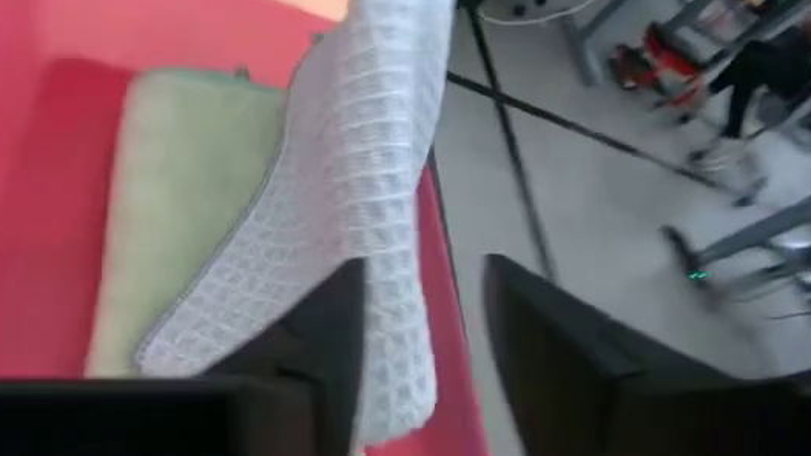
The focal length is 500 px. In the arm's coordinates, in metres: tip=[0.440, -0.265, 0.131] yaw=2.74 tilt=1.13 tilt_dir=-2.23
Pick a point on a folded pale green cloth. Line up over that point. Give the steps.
Folded pale green cloth: pixel (196, 204)
Where the gripper would land: (238, 427)
Gap right in the image ~ -0.044 m
Gap up in the image ~ 0.064 m
Image right, in the arm's axes = (cos(yaw), sin(yaw)) = (cos(2.74), sin(2.74)) = (-0.920, 0.391)
Image up, in the arm's axes = (-sin(yaw), cos(yaw)) = (-0.391, -0.920)
Move = gap right * image right + gap up * image up = -0.044 * (-0.920, 0.391) + 0.064 * (-0.391, -0.920) = (0.015, -0.076) m
New position = tip + move = (0.440, -0.265) + (0.015, -0.076) = (0.455, -0.341) m
Distance to move = sqrt(0.015**2 + (-0.076)**2) = 0.077 m
Lined up already (within 0.02 m)? 0.077 >= 0.02, so no
